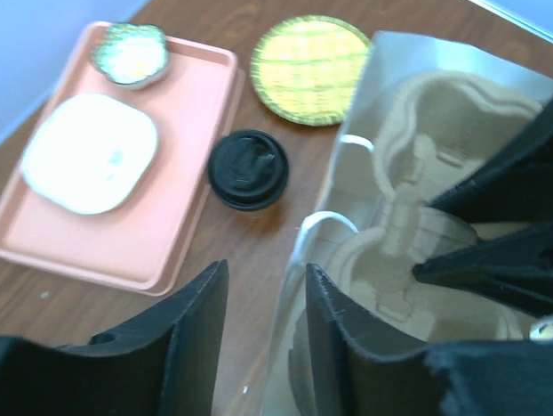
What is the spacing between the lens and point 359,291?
19.4 cm

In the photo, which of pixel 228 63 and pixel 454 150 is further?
pixel 228 63

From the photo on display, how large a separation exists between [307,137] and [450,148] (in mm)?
261

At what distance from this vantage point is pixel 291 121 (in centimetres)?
48.6

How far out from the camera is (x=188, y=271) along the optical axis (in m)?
0.433

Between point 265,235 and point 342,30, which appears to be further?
point 342,30

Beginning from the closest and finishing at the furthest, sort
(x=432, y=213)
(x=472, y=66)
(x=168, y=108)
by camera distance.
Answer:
(x=432, y=213)
(x=472, y=66)
(x=168, y=108)

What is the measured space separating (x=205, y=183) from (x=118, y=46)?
22.8 cm

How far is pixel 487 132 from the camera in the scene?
21.6 centimetres

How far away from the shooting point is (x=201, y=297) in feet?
0.336

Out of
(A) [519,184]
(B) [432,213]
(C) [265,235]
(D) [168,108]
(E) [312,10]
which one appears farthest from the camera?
(E) [312,10]

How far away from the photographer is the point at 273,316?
421mm

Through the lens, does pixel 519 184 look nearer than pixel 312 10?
Yes

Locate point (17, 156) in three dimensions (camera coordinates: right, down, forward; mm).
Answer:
(-360, -72, 486)

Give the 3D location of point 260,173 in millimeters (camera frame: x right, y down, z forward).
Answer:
(-17, -35, 357)

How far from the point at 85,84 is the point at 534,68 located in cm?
65.0

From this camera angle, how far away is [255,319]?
413 mm

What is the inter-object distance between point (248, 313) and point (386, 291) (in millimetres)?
253

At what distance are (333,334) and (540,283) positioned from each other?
110 millimetres

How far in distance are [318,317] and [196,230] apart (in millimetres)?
371

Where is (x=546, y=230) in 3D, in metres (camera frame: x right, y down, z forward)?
(0.100, 0.008, 0.124)

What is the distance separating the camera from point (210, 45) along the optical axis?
528 millimetres

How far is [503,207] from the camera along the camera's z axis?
0.173m
